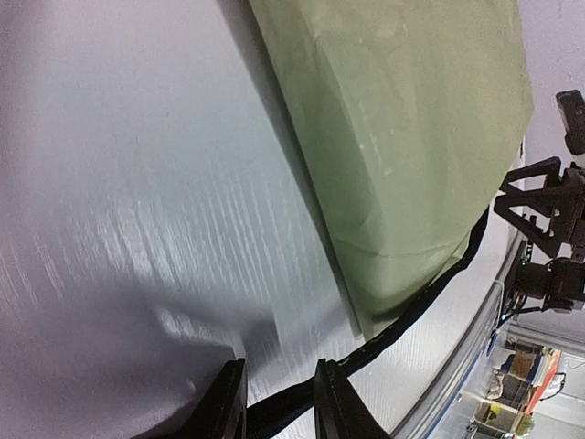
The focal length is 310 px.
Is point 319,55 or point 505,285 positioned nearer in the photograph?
point 319,55

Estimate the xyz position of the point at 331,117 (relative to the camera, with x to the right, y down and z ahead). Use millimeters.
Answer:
(12, -26, 80)

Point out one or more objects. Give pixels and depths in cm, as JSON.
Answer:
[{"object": "olive-green paper", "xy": [411, 137], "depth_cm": 9.1}, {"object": "ribbon", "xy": [430, 293], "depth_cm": 13.8}]

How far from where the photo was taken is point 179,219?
7.8 centimetres

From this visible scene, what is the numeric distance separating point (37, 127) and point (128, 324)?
0.053 metres

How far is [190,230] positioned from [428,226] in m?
0.087

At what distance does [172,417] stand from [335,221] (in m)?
0.086

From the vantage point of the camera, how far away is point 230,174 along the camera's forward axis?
3.37 inches

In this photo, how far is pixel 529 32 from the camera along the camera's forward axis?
41.3 cm

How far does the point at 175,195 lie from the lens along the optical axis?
7.6 cm

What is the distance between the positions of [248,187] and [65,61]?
0.060 m

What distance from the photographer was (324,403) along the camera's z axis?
3.02 inches

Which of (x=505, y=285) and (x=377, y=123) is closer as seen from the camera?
(x=377, y=123)

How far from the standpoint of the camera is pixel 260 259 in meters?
0.096

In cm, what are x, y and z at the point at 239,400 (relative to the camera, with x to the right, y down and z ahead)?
(-1.3, 5.6, 8.2)

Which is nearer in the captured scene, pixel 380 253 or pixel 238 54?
pixel 238 54

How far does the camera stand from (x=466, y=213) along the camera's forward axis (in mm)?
128

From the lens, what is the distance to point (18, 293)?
0.052m
